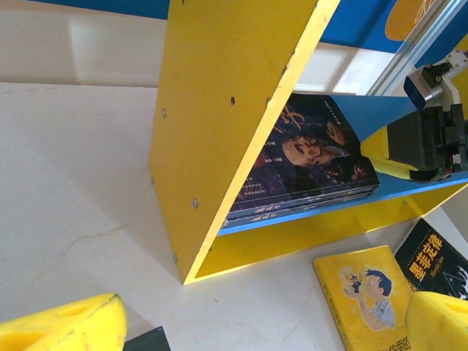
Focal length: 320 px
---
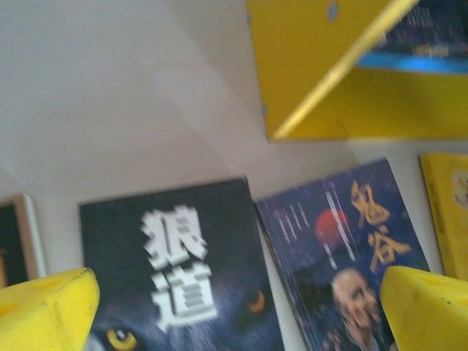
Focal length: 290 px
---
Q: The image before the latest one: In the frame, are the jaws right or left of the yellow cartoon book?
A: left
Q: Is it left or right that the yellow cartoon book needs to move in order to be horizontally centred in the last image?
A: left
